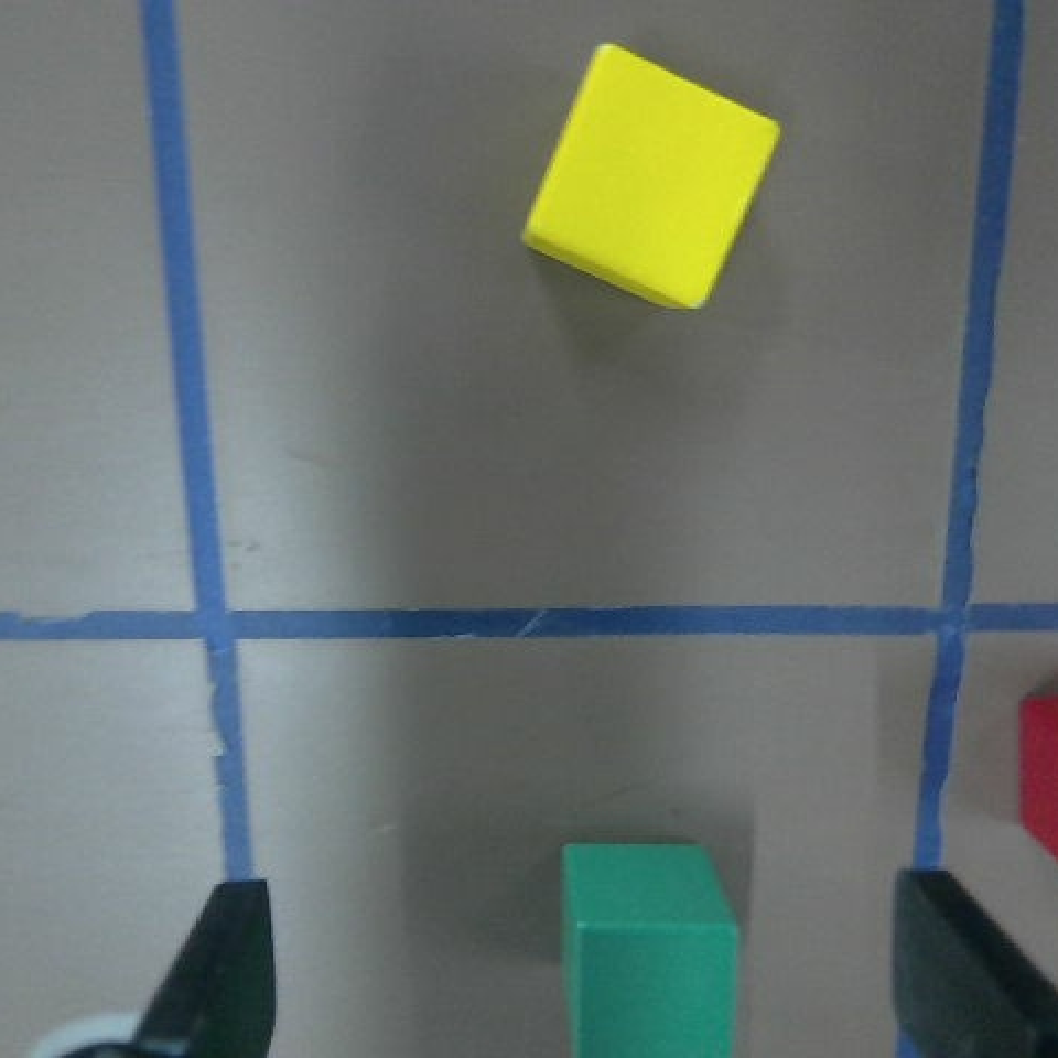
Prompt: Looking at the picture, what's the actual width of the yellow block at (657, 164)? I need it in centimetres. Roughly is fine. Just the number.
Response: 5

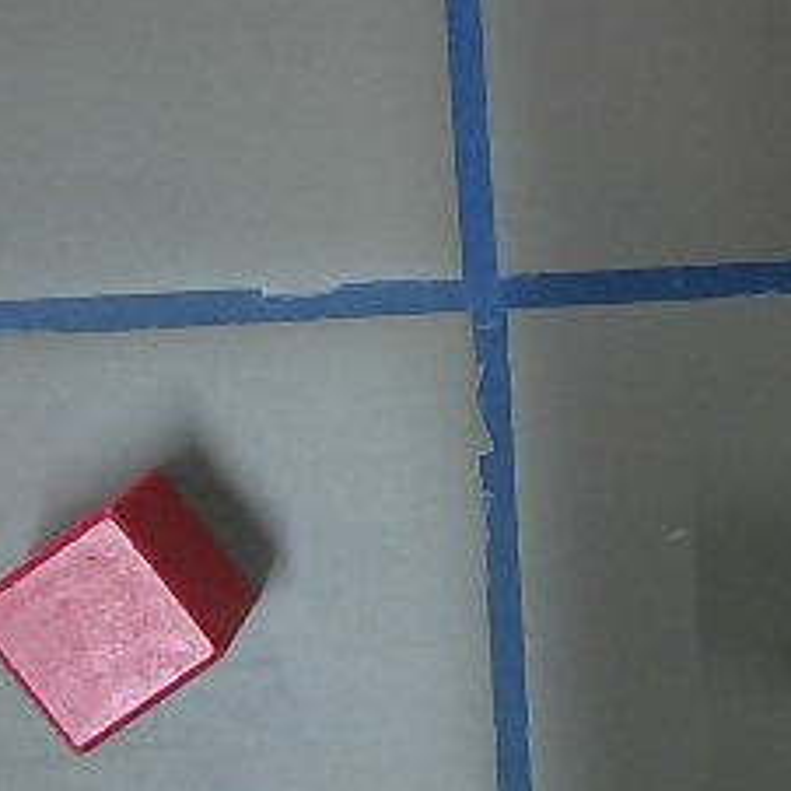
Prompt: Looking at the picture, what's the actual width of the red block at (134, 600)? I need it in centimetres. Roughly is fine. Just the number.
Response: 6

